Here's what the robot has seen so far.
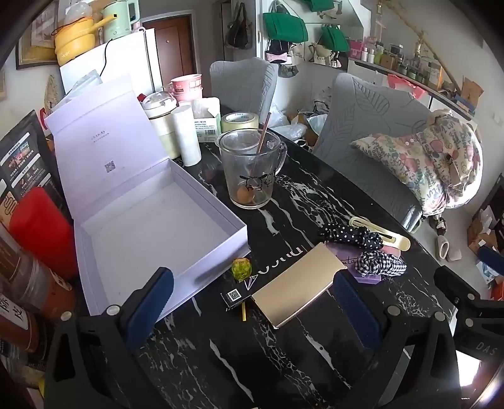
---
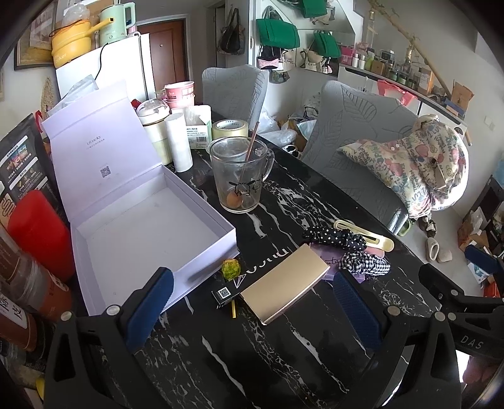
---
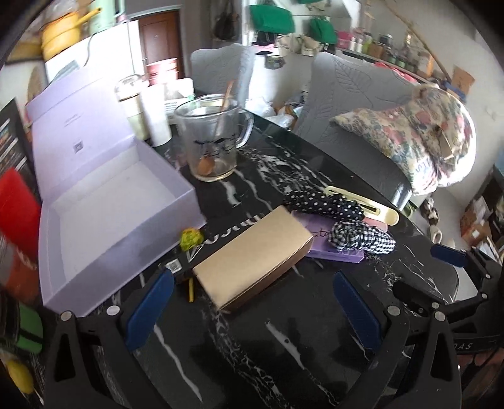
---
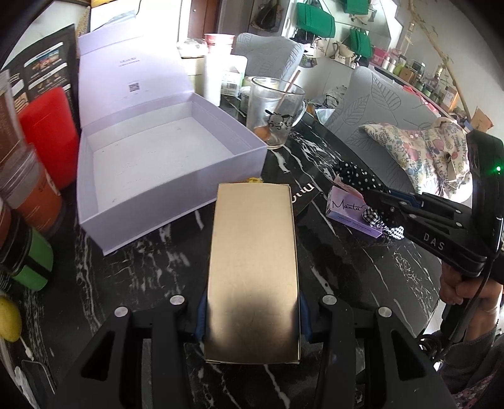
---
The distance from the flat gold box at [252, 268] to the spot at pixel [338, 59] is 103.6in.
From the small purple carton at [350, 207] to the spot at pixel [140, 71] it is 17.4in.
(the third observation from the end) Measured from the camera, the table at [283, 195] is 14.6in away.
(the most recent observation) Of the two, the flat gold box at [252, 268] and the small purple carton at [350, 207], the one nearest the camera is the flat gold box.
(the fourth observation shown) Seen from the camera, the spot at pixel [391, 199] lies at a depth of 6.1in.
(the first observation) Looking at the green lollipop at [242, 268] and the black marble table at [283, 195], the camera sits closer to the green lollipop.
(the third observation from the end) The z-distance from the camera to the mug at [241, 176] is 10.6in.
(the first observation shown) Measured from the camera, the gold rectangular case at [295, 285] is 7.4in away.
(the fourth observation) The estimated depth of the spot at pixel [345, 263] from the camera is 8.3in.
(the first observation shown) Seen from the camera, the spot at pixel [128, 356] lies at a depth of 1.6in.
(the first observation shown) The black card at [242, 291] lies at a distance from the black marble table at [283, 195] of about 7.8in.
